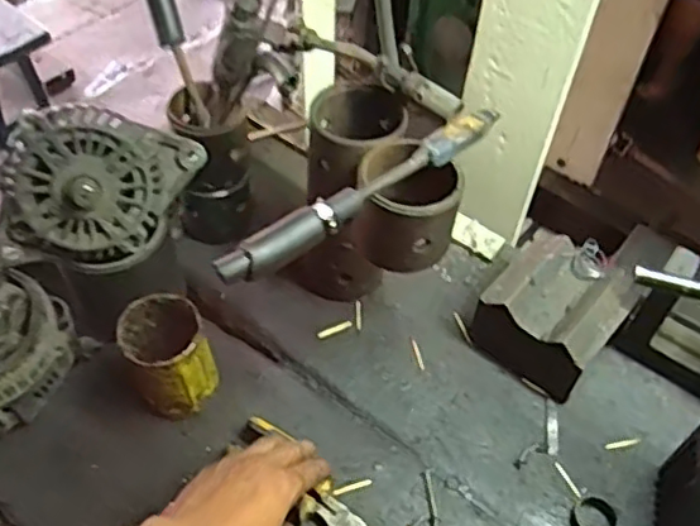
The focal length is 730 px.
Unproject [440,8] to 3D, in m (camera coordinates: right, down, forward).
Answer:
(0.268, -0.755, 2.173)

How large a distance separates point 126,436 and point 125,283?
0.160 metres

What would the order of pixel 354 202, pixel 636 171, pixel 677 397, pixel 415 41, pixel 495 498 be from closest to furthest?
1. pixel 354 202
2. pixel 495 498
3. pixel 677 397
4. pixel 636 171
5. pixel 415 41

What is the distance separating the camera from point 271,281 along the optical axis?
32.94 inches

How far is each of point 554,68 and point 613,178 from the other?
0.760 metres

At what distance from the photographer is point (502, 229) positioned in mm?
1012

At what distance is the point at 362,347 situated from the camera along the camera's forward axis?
2.566ft

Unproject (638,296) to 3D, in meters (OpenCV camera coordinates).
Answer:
(0.288, 0.033, 0.730)

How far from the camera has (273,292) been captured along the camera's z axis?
831 millimetres

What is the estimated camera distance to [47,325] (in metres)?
0.679

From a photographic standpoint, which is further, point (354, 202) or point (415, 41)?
point (415, 41)

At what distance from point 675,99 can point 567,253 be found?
196.4 centimetres

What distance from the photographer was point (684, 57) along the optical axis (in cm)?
236.7

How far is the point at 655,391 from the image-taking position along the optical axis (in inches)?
29.91

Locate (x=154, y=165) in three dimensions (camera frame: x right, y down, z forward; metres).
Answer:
(-0.178, -0.089, 0.667)

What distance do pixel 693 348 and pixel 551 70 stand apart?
35.0 centimetres

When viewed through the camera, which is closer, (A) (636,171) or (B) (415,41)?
(A) (636,171)

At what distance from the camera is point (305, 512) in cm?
65.8

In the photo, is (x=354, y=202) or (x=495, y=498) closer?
(x=354, y=202)

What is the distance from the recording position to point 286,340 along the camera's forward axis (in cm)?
80.1

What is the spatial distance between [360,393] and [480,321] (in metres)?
0.142

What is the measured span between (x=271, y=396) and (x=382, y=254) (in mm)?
204

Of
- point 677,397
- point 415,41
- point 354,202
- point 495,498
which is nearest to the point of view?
point 354,202
